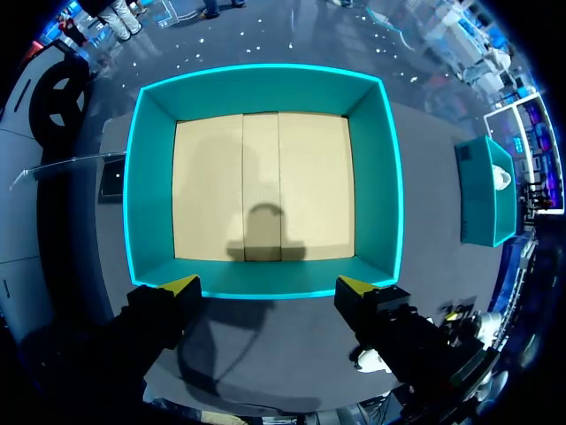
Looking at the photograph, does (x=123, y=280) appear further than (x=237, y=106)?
Yes

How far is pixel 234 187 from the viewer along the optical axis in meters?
0.329

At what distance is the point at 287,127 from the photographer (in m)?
0.329

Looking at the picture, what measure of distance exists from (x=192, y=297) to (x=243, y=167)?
0.889 ft

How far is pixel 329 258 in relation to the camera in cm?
33.5

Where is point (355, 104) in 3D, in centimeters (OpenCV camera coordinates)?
(14.4, -19.6, 27.8)

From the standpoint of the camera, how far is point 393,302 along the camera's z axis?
0.208 feet

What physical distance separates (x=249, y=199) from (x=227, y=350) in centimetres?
34.8

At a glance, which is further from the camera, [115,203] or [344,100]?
[115,203]

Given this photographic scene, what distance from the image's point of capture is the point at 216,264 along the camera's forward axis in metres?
0.310

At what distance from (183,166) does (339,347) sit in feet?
1.737

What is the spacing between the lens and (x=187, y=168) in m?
0.325

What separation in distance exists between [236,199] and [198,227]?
0.297 ft

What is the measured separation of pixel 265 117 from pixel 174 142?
0.191 meters

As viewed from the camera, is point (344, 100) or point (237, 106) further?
point (237, 106)

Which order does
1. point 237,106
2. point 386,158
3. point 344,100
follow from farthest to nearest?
point 237,106 → point 344,100 → point 386,158

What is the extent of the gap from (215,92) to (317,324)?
18.86 inches

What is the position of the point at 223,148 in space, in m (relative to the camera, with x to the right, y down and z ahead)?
(-0.100, -0.119, 0.326)

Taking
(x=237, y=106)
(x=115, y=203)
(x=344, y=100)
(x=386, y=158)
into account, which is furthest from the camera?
(x=115, y=203)

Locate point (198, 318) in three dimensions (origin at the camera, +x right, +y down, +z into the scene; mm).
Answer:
(-170, 231, 334)

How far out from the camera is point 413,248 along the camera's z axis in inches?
13.75

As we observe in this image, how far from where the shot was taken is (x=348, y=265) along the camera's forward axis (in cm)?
28.7

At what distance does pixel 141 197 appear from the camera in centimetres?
22.7
